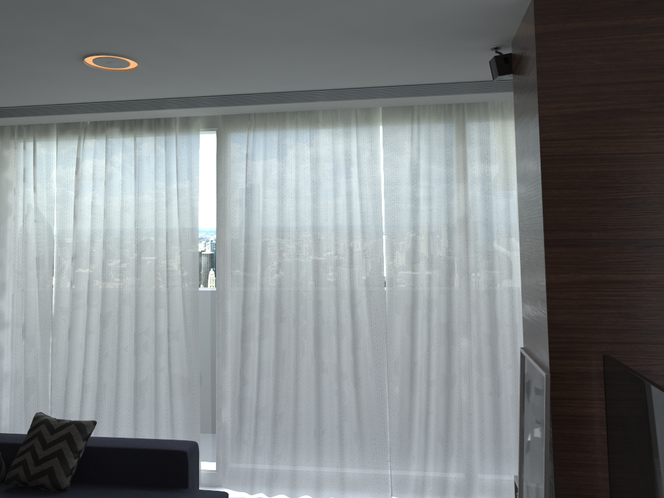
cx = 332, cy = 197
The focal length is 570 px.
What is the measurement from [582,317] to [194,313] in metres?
2.74

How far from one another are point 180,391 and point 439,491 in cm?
183

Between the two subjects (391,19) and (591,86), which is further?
(391,19)

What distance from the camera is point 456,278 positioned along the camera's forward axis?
370 centimetres

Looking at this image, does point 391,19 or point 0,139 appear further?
point 0,139

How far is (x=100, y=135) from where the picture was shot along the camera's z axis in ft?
13.8

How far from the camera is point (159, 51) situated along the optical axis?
2629 mm

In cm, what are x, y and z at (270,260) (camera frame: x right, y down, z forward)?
(-42, 43, 391)

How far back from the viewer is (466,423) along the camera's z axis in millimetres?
3603

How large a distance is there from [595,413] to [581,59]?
1.23 metres

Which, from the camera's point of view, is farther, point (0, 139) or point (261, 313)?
point (0, 139)

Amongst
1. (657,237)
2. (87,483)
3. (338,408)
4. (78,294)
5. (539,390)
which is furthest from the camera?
(78,294)

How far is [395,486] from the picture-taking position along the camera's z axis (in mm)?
3647

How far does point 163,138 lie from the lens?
4127mm

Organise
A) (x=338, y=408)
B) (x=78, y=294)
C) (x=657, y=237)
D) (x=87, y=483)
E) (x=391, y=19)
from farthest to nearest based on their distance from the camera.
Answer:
(x=78, y=294) → (x=338, y=408) → (x=87, y=483) → (x=391, y=19) → (x=657, y=237)

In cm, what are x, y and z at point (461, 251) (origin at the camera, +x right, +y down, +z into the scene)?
(84, 35, 371)

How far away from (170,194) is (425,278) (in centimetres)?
186

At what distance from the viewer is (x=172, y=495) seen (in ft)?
10.2

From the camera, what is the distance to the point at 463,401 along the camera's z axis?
11.9ft

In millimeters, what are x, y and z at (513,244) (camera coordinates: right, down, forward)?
(1157, 299, 3658)

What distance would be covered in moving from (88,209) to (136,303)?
0.79 m

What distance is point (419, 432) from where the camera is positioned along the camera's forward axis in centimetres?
367

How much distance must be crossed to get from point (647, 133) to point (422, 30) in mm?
963
